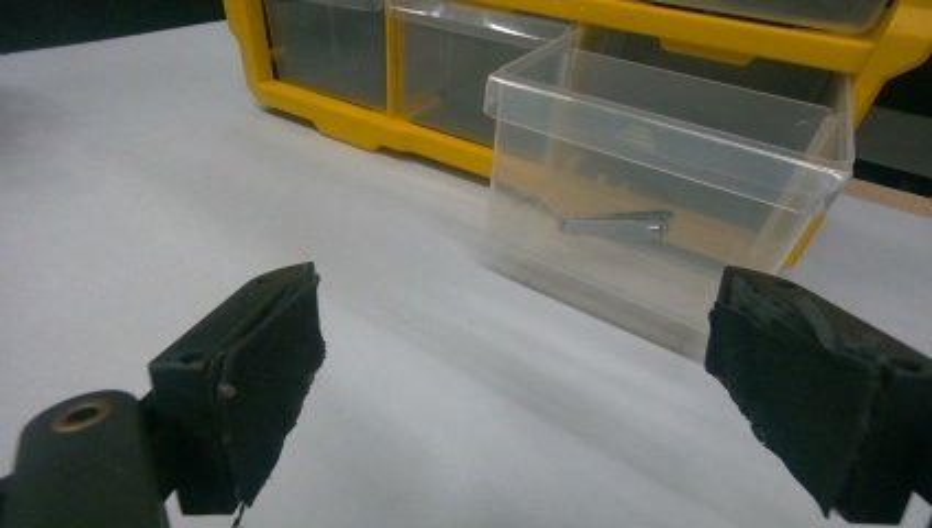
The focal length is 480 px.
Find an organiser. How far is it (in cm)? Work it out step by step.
Location: (671, 170)
Endpoints: (496, 163), (809, 222)
Size in pixels = √((809 - 496)² + (222 - 163)²) = 319 px
True size ≈ 11.3 cm
Distance = focal length · true size / size in pixels = 480 · 11.3 / 319 = 17.0 cm
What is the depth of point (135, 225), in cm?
25.6
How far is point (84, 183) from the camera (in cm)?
28.4
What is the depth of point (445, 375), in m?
0.194
